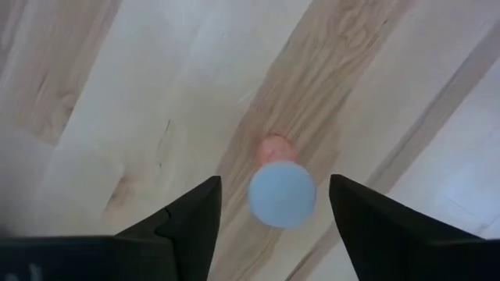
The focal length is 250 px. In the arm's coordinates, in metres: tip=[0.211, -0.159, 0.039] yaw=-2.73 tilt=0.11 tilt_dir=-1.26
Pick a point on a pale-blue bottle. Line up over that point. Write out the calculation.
Pale-blue bottle: at (282, 193)
Where the gripper would land: (275, 187)
Error right in the picture: about 0.001 m
Error up in the picture: about 0.003 m
Picture right, in the arm's axes = (cos(yaw), sin(yaw)) = (cos(-2.73), sin(-2.73)) = (-0.916, -0.400)
Picture up, in the arm's axes = (-sin(yaw), cos(yaw)) = (0.400, -0.916)
Move = error right * picture right + error up * picture up = 0.001 * (-0.916, -0.400) + 0.003 * (0.400, -0.916) = (0.000, -0.003) m
Target = tip + move = (0.211, -0.159) + (0.000, -0.003) = (0.211, -0.162) m
Distance to move = sqrt(0.000^2 + (-0.003)^2) = 0.003 m
Lined up before moving (within 0.02 m)? 0.003 < 0.02, so yes
